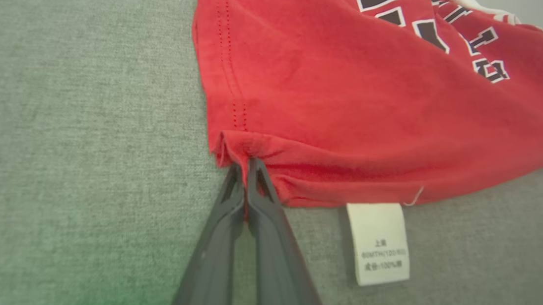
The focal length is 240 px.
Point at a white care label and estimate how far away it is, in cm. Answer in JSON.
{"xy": [377, 220], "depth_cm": 10.7}
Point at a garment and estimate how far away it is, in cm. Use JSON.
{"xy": [379, 89], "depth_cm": 14.8}
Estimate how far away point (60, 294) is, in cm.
7.6
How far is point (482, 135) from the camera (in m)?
0.148
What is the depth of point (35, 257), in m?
0.079
